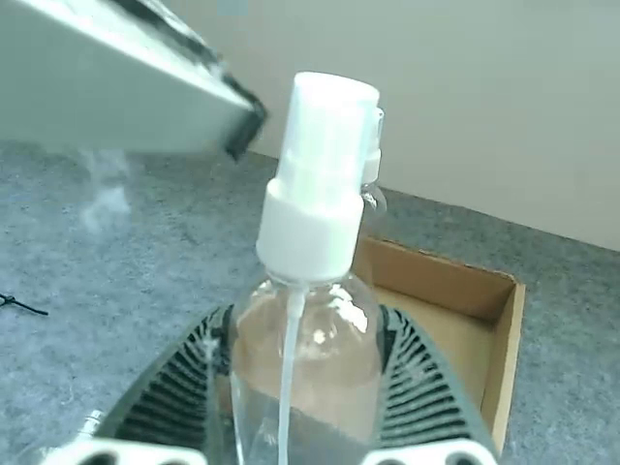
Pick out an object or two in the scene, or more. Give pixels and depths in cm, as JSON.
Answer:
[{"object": "upright bottle", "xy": [309, 387], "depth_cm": 10.0}]

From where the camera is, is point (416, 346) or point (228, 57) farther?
point (228, 57)

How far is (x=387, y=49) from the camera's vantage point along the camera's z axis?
41.9cm

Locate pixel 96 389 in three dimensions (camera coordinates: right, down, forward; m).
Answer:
(-0.130, 0.090, 0.253)

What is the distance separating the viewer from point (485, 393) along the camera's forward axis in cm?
25.7

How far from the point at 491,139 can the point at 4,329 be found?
1.374ft

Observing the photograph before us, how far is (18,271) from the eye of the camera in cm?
33.6

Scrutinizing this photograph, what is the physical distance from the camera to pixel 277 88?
1.626ft

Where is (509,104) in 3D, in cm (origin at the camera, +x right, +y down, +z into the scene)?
(16.9, -11.6, 39.2)

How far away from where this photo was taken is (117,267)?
346 mm

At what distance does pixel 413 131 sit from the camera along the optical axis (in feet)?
1.46

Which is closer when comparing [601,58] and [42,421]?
[42,421]

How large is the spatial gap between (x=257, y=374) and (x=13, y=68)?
76 millimetres

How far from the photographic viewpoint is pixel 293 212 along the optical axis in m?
0.09

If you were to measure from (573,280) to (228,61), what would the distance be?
16.68 inches

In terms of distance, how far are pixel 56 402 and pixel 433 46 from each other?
0.40 metres

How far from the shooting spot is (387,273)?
33.2 cm

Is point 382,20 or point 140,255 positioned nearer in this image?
point 140,255
